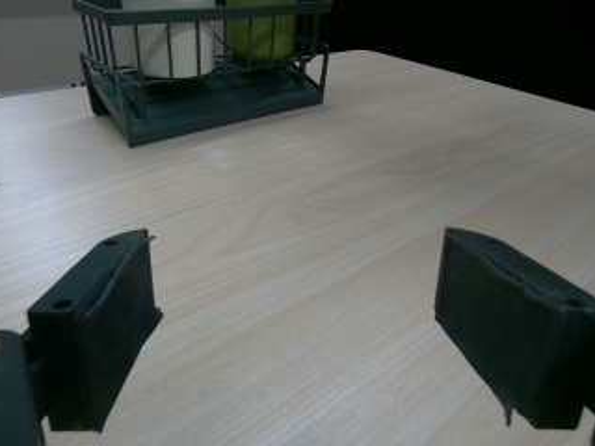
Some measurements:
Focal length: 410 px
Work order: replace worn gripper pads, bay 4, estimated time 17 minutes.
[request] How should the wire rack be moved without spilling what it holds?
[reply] Grip it firmly by its frame and keep it level while lifting it slowly.
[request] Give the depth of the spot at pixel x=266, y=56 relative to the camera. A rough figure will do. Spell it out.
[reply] forty-two centimetres
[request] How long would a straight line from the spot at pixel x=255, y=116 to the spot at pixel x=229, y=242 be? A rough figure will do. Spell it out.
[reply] twenty-one centimetres
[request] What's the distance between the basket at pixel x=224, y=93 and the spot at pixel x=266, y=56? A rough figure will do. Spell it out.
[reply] six centimetres
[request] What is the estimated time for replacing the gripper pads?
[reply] The estimated time is 17 minutes.
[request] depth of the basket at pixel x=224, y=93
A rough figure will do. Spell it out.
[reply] forty centimetres
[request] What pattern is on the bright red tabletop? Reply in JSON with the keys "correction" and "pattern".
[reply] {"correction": "The tabletop is not bright red; it is a pale wood colour.", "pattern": "wood grain"}
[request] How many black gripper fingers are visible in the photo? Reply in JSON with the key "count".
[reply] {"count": 2}
